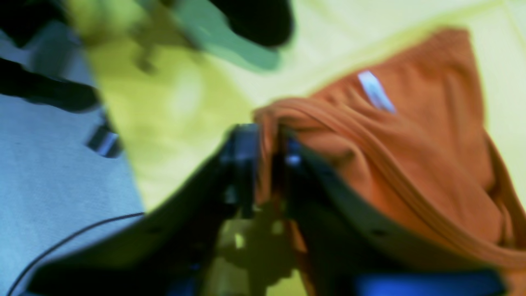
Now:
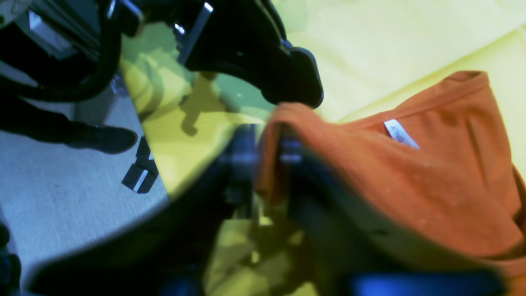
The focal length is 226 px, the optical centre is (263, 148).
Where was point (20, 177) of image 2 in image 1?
out of view
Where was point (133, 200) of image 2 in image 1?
[100, 164]
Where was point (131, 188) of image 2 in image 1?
[96, 151]
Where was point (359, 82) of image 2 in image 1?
[338, 29]
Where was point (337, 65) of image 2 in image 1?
[317, 8]
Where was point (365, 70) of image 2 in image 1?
[346, 16]
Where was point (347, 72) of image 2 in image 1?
[327, 17]
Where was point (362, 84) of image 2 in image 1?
[341, 32]
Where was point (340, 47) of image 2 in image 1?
out of view
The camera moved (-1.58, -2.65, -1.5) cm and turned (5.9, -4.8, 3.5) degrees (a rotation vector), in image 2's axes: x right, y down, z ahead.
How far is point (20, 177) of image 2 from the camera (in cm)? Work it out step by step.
Same point in image 1: out of view, so can't triangulate
Estimated depth ≈ 93.5 cm
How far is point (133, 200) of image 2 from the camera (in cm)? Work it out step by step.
Same point in image 1: (100, 164)
Lens distortion: small
Corrected for the turn = (100, 164) rotated by (-5.9, 4.8, -3.5) degrees = (127, 195)
Disparity in x = 127 − 133 = -6 px, too small to triangulate
Estimated depth ≈ 90.8 cm
